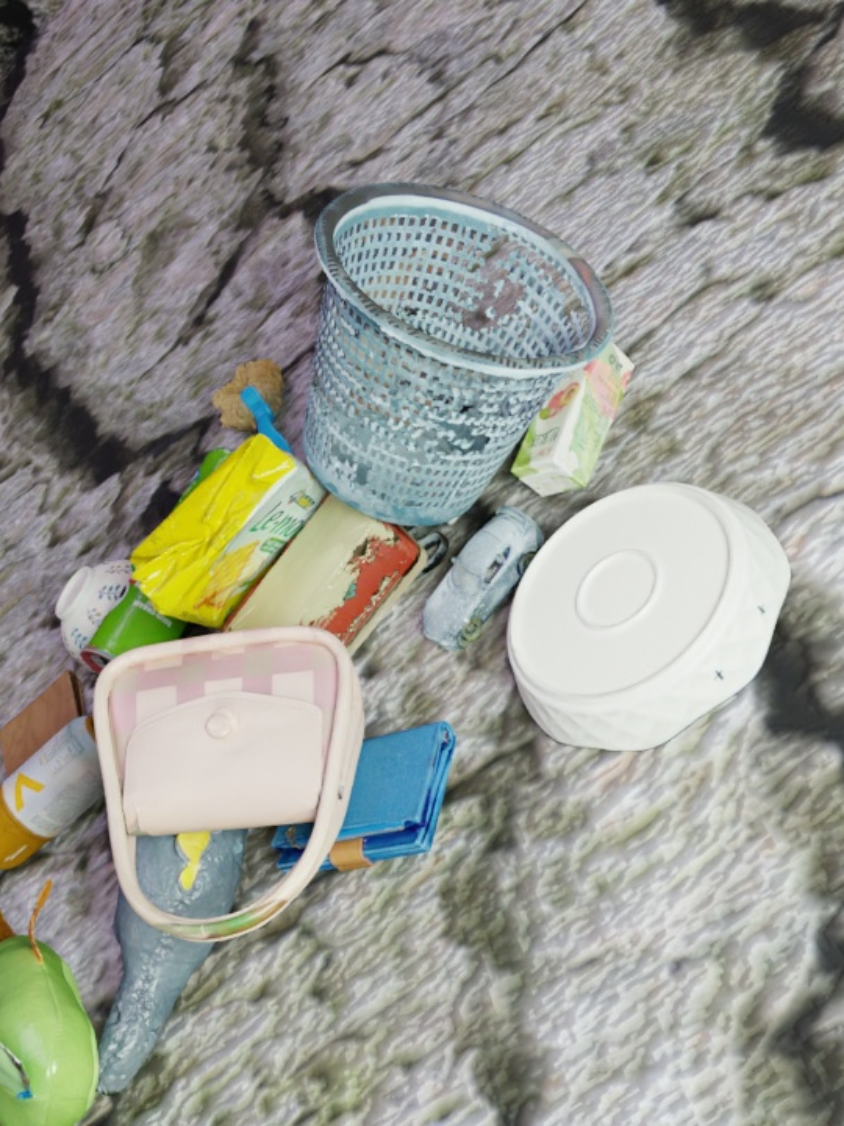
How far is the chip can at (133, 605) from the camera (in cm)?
131.8
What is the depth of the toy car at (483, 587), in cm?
109.4
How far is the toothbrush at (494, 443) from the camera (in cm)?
119.0
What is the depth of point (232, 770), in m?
0.958
